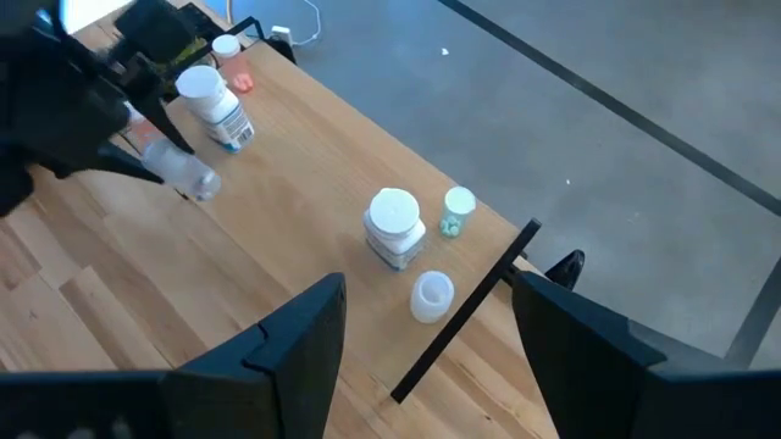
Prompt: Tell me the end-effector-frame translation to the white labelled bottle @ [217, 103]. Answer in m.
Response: It's 0.181m to the left, 0.029m up and 0.289m forward in the gripper's frame.

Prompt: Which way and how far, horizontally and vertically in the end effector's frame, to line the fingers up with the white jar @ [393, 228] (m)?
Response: To center the white jar @ [393, 228] on the tool axis, the gripper moves 0.015m to the left and 0.058m down.

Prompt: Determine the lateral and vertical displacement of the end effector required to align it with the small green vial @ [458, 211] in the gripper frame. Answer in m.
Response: In the tool frame, pointing the fingers straight at the small green vial @ [458, 211] calls for a shift of 0.040m to the right and 0.056m down.

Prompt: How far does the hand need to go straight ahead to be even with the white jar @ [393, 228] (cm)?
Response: About 18.8cm along the axis.

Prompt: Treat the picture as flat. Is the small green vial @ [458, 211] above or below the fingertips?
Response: The small green vial @ [458, 211] appears above the fingertips in the picture.

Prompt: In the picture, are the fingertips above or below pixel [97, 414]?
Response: In the picture, the fingertips are above pixel [97, 414].

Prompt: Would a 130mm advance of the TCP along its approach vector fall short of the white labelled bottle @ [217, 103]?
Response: yes

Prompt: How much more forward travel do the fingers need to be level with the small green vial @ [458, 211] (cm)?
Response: Approx. 22.4cm.

